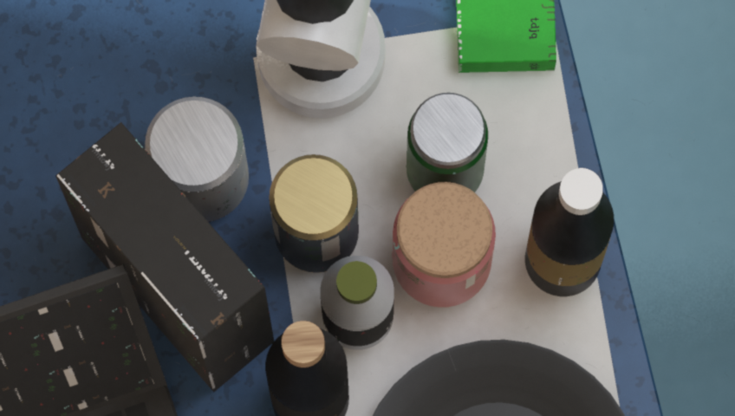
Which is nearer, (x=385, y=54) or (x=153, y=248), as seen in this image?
(x=153, y=248)

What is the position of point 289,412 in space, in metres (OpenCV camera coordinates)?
(-0.057, 0.151, 2.306)

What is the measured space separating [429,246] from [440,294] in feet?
0.204

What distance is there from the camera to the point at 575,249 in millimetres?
2281

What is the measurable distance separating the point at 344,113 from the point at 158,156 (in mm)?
184

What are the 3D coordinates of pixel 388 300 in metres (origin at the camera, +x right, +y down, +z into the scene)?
(0.016, 0.069, 2.332)

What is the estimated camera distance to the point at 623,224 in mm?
3176

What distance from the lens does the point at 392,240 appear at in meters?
2.437

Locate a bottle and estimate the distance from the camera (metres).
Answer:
(307, 373), 2.218 metres

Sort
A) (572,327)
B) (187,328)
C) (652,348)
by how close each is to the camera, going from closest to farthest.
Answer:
(187,328)
(572,327)
(652,348)

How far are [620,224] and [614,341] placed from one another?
765mm

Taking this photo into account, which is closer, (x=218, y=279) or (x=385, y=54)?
(x=218, y=279)

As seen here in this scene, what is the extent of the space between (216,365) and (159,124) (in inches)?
7.36

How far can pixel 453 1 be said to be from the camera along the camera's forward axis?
2.483 meters

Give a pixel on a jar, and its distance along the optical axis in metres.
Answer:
(446,142), 2.324 metres

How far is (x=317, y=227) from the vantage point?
2315 millimetres

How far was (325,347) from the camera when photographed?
2.226 metres

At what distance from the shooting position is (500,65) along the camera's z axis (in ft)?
8.038

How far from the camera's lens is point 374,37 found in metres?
2.439
